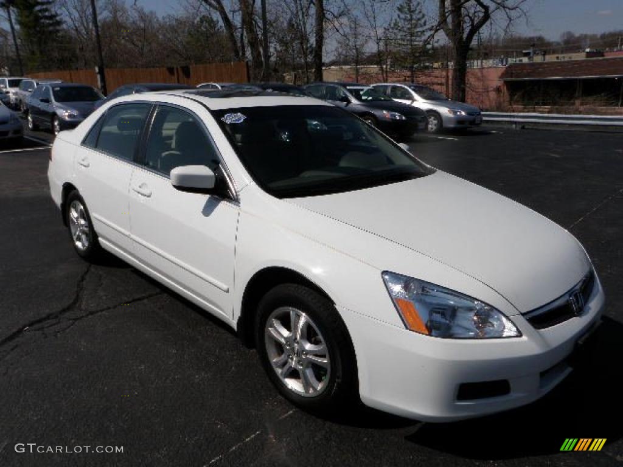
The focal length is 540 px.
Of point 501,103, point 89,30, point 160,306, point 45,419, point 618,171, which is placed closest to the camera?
point 45,419

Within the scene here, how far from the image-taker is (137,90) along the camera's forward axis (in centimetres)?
1315

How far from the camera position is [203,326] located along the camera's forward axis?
146 inches

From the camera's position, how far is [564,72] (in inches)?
1432

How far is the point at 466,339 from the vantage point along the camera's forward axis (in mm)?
2227

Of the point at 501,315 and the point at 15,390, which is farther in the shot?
the point at 15,390

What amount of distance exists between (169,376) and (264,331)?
2.27 ft

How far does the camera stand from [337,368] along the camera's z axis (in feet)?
8.17

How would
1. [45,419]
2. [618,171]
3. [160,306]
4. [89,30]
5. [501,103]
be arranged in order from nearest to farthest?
1. [45,419]
2. [160,306]
3. [618,171]
4. [501,103]
5. [89,30]

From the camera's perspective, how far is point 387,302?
90.2 inches

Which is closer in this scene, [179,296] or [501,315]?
[501,315]

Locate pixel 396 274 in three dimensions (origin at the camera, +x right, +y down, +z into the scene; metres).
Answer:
(0.37, 0.18, 2.34)

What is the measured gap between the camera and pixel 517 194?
25.5 ft

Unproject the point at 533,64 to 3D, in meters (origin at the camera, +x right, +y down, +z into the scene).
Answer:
(15.60, -11.88, 37.94)

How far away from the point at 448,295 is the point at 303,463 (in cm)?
99

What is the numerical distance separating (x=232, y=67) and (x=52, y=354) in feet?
84.9

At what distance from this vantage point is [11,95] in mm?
24469

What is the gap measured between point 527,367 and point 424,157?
32.1 feet

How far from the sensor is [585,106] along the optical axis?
107ft

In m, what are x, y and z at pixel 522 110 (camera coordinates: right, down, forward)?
(12.11, -7.02, 30.98)

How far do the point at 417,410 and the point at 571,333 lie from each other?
78 centimetres

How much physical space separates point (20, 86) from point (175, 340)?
903 inches
